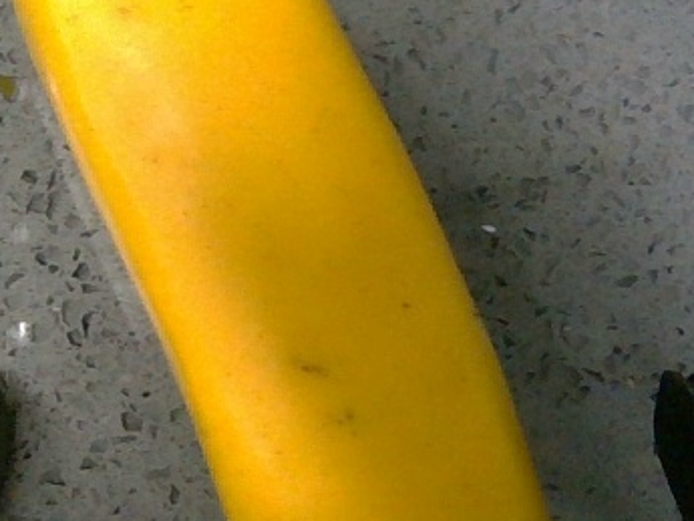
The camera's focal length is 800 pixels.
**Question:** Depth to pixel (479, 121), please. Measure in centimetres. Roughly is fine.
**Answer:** 13

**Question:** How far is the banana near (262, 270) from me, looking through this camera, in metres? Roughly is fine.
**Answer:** 0.08

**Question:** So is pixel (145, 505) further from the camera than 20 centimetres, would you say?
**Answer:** no

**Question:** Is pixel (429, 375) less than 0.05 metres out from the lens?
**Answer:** no

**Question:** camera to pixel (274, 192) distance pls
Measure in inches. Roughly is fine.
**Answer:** 3

